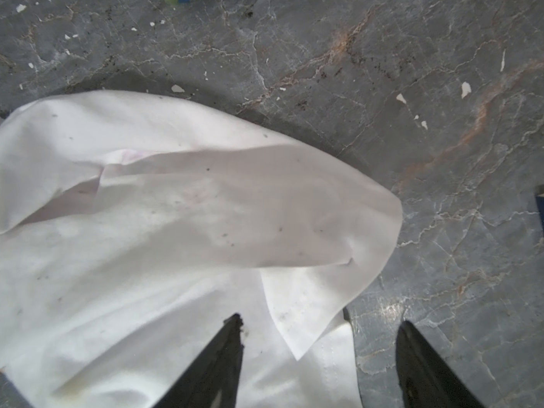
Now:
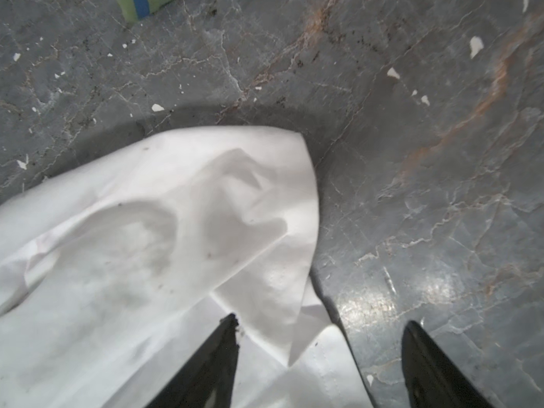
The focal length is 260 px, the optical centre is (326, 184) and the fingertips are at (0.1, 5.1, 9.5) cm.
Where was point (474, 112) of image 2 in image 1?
[460, 140]
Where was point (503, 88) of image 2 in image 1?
[483, 125]
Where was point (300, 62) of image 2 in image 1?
[324, 74]
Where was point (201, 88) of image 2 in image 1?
[226, 79]
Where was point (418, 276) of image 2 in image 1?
[405, 274]
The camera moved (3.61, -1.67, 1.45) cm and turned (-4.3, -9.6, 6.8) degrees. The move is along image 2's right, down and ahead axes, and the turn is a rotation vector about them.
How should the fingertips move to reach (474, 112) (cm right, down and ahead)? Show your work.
In image 1: (460, 140)
Lens distortion: small
Corrected for the turn = (460, 140) rotated by (4.3, 9.6, -6.8) degrees = (516, 93)
Shift in x = 516 - 474 = 42 px
Pixels from centre = 516 - 326 = 190 px
Depth = (focal length * move right - pixels from centre * move ahead) / shift = (260 * 3.61 - 190 * 1.45) / 42 = (938.6 - 275.5) / 42 = 663.1 / 42 = 15.8 cm
Right of the camera ~ 9.0 cm
Down from the camera ~ -4.1 cm
Offset = (right, down, depth) - fingertips = (9.0, -4.1, 15.8) - (0.1, 5.1, 9.5) = (8.9, -9.2, 6.3) cm
Is that point where the fingertips would close? no
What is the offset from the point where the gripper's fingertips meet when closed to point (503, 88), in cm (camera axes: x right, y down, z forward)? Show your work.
In image 1: (483, 125)
Lens distortion: small
Corrected for the turn = (483, 125) rotated by (4.3, 9.6, -6.8) degrees = (544, 71)
Shift in x = 544 - 503 = 41 px
Pixels from centre = 544 - 326 = 218 px
Depth = (focal length * move right - pixels from centre * move ahead) / shift = (260 * 3.61 - 218 * 1.45) / 41 = (938.6 - 316.1) / 41 = 622.5 / 41 = 15.2 cm
Right of the camera ~ 10.4 cm
Down from the camera ~ -5.3 cm
Offset = (right, down, depth) - fingertips = (10.4, -5.3, 15.2) - (0.1, 5.1, 9.5) = (10.3, -10.4, 5.7) cm
Is that point where the fingertips would close? no
